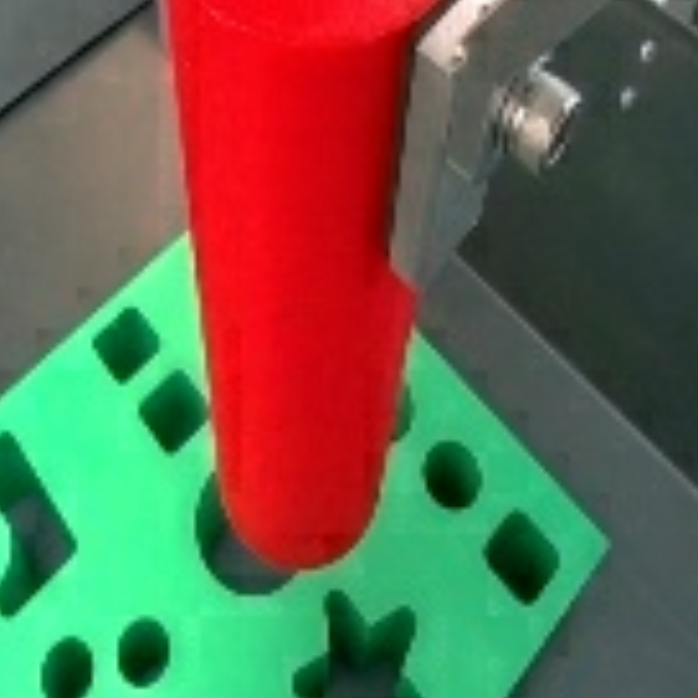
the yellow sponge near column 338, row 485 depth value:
not in the image
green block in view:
yes
